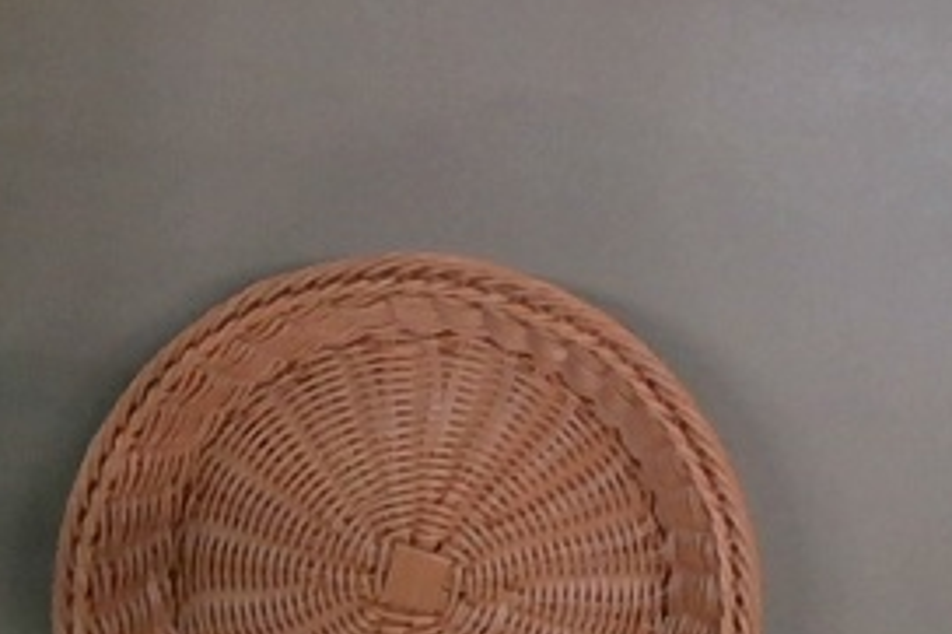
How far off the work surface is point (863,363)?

0.0 inches

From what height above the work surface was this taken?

24.2 inches

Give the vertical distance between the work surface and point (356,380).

0.7 inches

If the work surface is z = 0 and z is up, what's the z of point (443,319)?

1.2 inches

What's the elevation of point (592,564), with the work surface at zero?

0.6 inches

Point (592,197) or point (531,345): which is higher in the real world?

Point (531,345)

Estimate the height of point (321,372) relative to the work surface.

0.7 inches

